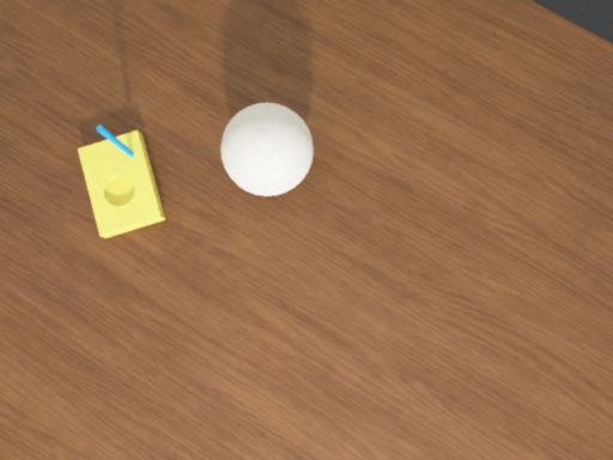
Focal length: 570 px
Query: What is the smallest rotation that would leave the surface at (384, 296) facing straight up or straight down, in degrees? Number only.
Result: 0
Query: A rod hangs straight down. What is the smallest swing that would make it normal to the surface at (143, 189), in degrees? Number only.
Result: 0
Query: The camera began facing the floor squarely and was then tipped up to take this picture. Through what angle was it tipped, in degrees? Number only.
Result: 9
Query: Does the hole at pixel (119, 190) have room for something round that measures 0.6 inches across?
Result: yes
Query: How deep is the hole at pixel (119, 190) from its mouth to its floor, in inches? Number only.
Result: 0.2
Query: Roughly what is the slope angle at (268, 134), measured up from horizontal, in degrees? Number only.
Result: 8
